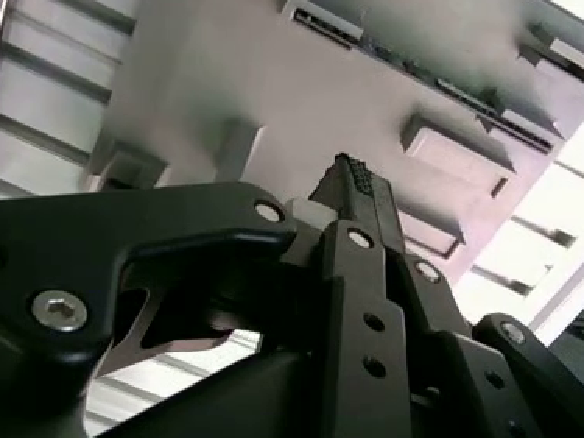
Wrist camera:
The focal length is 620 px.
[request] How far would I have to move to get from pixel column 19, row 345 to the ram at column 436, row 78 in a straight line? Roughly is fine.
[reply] Approximately 10 inches.
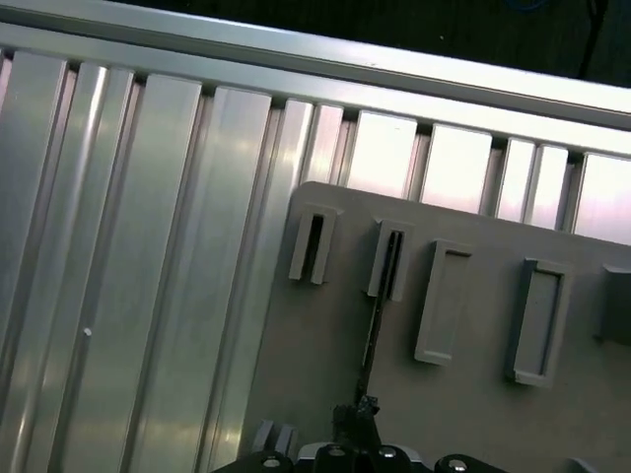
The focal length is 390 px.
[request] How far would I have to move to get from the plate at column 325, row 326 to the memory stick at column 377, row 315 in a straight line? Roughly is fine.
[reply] Approximately 1 inch.
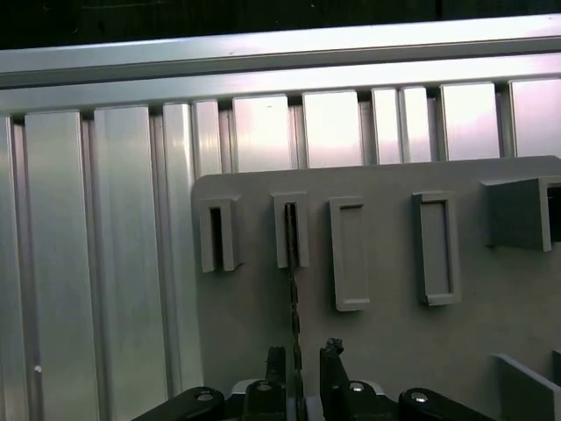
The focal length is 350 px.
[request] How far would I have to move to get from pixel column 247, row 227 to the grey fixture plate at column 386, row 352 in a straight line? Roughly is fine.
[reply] Approximately 4 inches.
